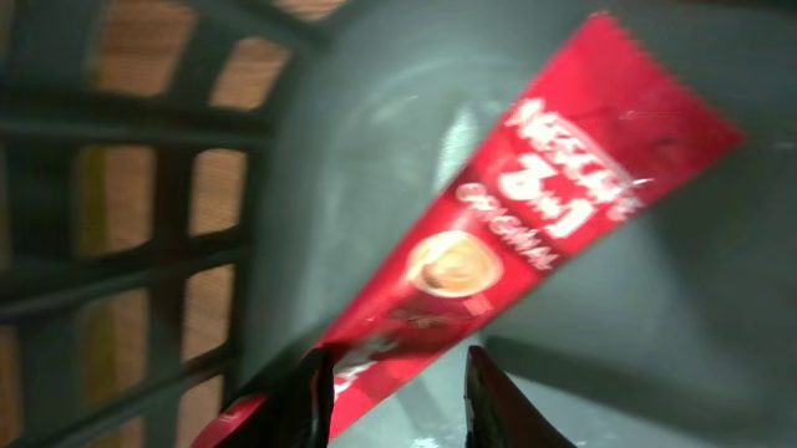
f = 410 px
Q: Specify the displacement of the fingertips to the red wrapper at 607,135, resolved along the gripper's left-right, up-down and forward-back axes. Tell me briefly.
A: The move is 4.6 centimetres right, 5.1 centimetres up and 1.7 centimetres forward.
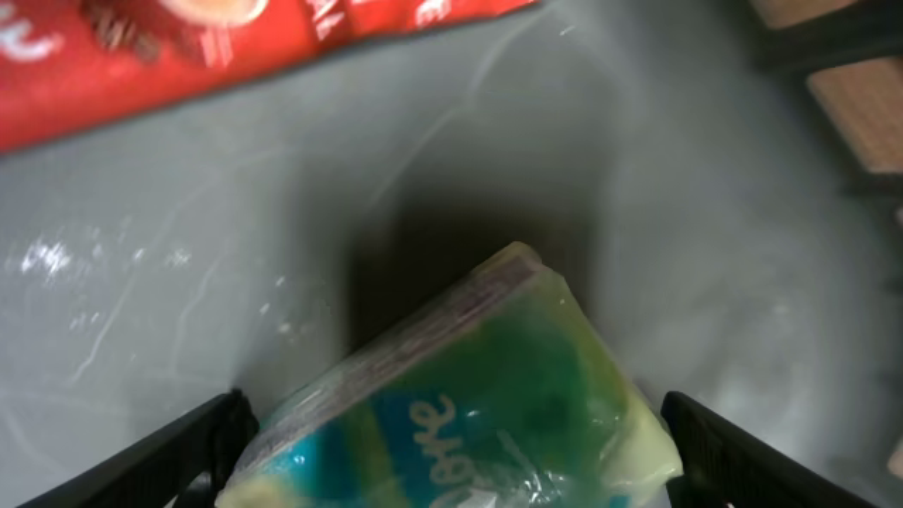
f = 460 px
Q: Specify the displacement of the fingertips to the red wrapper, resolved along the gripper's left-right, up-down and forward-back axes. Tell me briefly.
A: The move is 5.1 centimetres left, 6.9 centimetres up and 0.4 centimetres forward.
